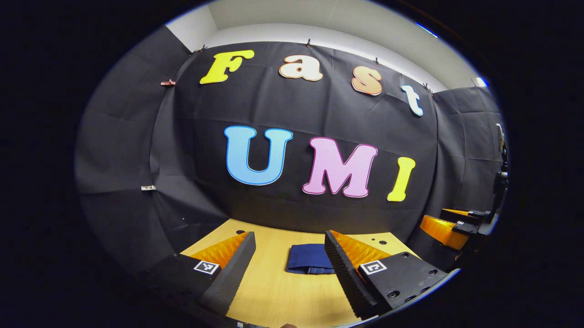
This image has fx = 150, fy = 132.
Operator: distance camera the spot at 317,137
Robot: 66 cm
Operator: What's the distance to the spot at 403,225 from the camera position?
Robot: 72 cm
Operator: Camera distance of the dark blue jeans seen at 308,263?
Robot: 44 cm
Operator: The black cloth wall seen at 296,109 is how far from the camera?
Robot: 65 cm
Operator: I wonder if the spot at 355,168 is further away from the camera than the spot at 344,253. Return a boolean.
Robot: True
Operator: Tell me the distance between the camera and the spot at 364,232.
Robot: 76 cm
